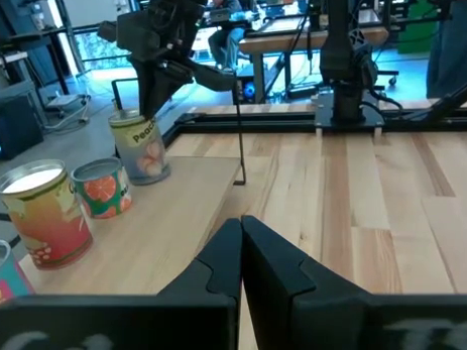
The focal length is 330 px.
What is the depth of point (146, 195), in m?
0.467
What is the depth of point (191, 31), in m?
0.398
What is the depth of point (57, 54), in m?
4.109
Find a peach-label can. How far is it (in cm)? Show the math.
Position in the image: (140, 141)
Opposite edges: (129, 109), (151, 183)
Size in the image = sqrt((151 - 129)^2 + (183 - 109)^2) = 77 px
True size ≈ 11.2 cm
Distance from the camera = focal length * true size / size in the image = 330 * 11.2 / 77 = 48.0 cm
